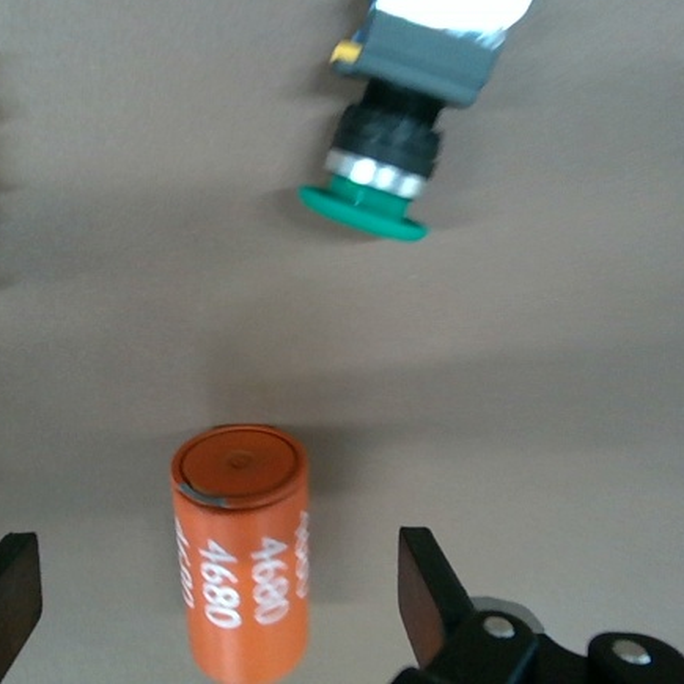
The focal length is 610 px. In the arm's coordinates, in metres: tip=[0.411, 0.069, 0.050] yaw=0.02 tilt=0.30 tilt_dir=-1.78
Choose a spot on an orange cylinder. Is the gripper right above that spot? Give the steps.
Orange cylinder: pixel (241, 475)
Going straight down, the gripper lands at: (235, 470)
Error right in the picture ≈ 0.001 m
Error up in the picture ≈ -0.003 m
Picture right, in the arm's axes = (cos(yaw), sin(yaw)) = (cos(0.02), sin(0.02)) = (1.000, 0.020)
Picture up, in the arm's axes = (-sin(yaw), cos(yaw)) = (-0.020, 1.000)
Move = error right × picture right + error up × picture up = 0.001 × (1.000, 0.020) + (-0.003) × (-0.020, 1.000) = (0.001, -0.003) m
Goal = tip + move = (0.411, 0.069) + (0.001, -0.003) = (0.412, 0.066) m
Length of the move = √(0.001² + (-0.003)²) = 0.003 m
Lined up (within 0.02 m)? 0.003 < 0.02, so yes
